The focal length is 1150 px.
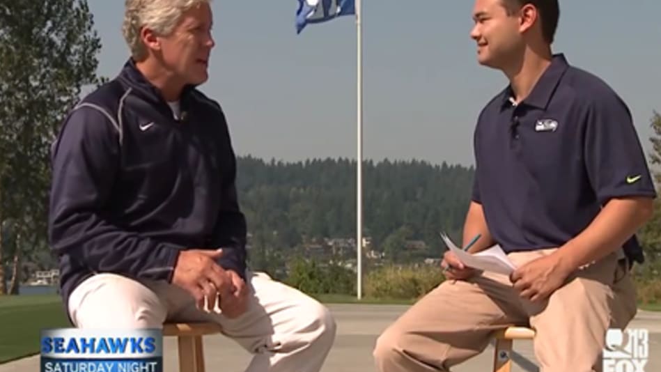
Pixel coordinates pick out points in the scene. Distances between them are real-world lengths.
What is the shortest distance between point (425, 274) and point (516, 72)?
71.5 ft

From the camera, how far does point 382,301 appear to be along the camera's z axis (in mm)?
22705

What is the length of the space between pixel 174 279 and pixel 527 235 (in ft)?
3.95

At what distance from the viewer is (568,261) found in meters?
3.66

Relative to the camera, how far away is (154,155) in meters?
3.69

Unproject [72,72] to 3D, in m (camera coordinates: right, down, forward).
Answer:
(-9.24, -4.05, 41.36)

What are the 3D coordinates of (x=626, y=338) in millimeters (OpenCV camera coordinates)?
(2296, 1180, 8939)

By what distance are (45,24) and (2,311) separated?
86.3 ft

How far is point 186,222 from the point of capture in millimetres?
3740

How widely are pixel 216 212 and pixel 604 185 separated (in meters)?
1.27

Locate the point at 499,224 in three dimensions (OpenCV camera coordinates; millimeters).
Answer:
(589, 135, 4026)

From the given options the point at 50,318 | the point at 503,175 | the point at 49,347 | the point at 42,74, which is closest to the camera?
the point at 49,347

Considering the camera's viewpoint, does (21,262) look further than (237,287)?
Yes

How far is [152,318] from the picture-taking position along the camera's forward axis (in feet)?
11.5

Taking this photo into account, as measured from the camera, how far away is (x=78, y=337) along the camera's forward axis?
130 inches

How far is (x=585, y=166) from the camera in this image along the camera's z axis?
378 cm

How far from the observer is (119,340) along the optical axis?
3.36 meters

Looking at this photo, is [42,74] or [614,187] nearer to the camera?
[614,187]

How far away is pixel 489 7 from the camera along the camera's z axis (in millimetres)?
3895

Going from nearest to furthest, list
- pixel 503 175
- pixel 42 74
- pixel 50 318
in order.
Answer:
pixel 503 175 < pixel 50 318 < pixel 42 74

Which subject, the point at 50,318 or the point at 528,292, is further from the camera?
the point at 50,318

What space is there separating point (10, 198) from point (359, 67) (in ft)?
62.7

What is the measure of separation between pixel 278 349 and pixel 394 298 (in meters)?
21.3
